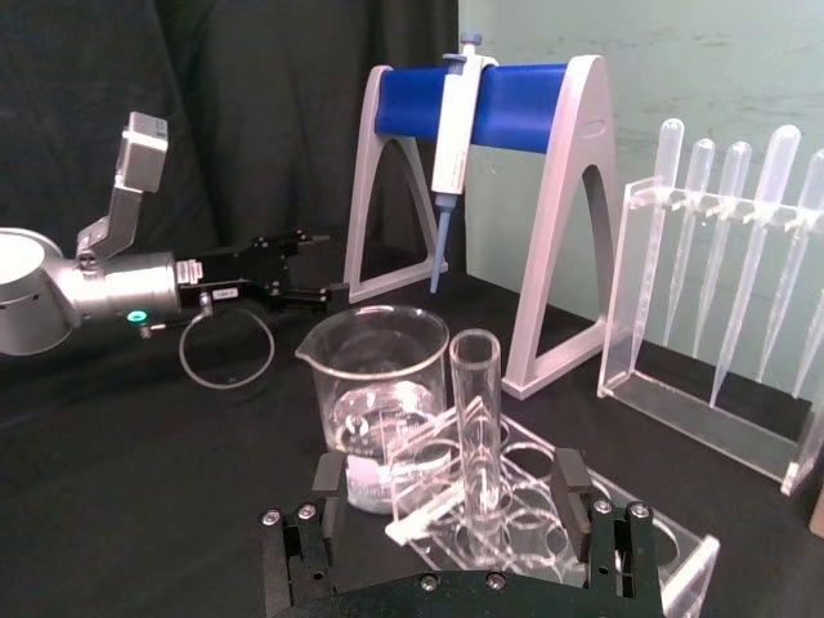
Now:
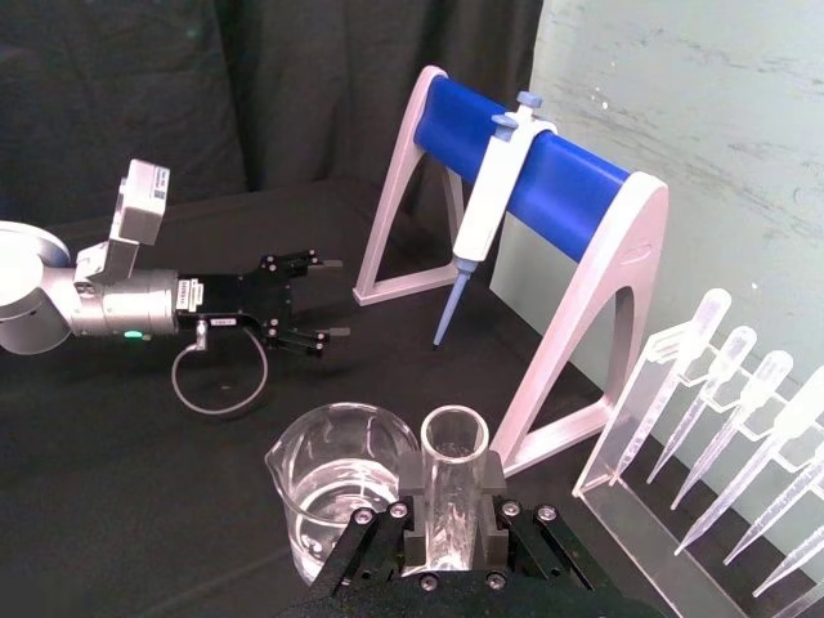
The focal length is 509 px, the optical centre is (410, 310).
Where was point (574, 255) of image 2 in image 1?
[540, 148]
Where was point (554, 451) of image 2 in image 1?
[565, 368]
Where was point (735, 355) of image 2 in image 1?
[704, 165]
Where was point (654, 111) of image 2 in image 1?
hidden
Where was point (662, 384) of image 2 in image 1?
[649, 232]
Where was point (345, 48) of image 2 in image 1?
[294, 103]
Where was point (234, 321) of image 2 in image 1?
[236, 291]
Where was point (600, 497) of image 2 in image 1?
[623, 389]
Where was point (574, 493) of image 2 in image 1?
[599, 393]
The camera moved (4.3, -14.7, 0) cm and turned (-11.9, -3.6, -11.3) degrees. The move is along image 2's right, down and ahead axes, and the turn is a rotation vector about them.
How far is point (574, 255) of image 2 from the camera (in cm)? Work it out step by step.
In image 1: (540, 148)
Lens distortion: small
Without the rotation = (540, 148) rotated by (11.9, 3.6, 11.3) degrees = (632, 54)
Shift in y = 54 − 255 = -201 px
Pixels from centre = 54 − 310 = -256 px
Depth = (focal length × move down − pixels from centre × move ahead) ÷ shift = (509 × (-14.7) − (-256) × 0) ÷ (-201) = (-7482.3 − 0) ÷ (-201) = -7482.3 ÷ (-201) = 37.2 cm
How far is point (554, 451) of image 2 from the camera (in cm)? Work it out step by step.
In image 1: (565, 368)
Lens distortion: small
Without the rotation = (565, 368) rotated by (11.9, 3.6, 11.3) degrees = (595, 296)
Shift in y = 296 − 451 = -155 px
Pixels from centre = 296 − 310 = -14 px
Depth = (focal length × move down − pixels from centre × move ahead) ÷ shift = (509 × (-14.7) − (-14) × 0) ÷ (-155) = (-7482.3 − 0) ÷ (-155) = -7482.3 ÷ (-155) = 48.3 cm
